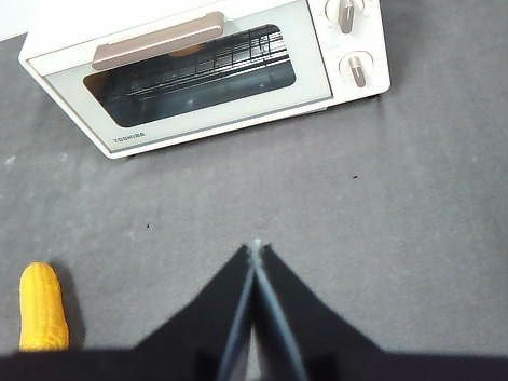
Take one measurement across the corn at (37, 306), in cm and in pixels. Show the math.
Actual span ≈ 4.1 cm
Endpoints: (21, 306), (62, 306)
Apparent span = 62 - 21 = 41 px
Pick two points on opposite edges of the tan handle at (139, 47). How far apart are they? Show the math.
Actual span ≈ 12.9 cm
Endpoints: (93, 61), (222, 23)
Apparent span = sqrt((222 - 93)^2 + (61 - 23)^2) = 134 px
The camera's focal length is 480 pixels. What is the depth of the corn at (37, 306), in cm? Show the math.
Depth = focal length * actual span / apparent span = 480 * 4.1 / 41 = 48.0 cm
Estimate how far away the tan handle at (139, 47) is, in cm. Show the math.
Depth = focal length * actual span / apparent span = 480 * 12.9 / 134 = 46.2 cm
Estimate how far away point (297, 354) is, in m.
0.078
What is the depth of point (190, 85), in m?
0.540
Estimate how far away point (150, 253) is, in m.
0.548
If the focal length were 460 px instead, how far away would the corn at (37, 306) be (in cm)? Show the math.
Depth = focal length * actual span / apparent span = 460 * 4.1 / 41 = 46.0 cm
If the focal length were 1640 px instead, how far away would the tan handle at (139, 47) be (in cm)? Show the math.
Depth = focal length * actual span / apparent span = 1640 * 12.9 / 134 = 157.9 cm
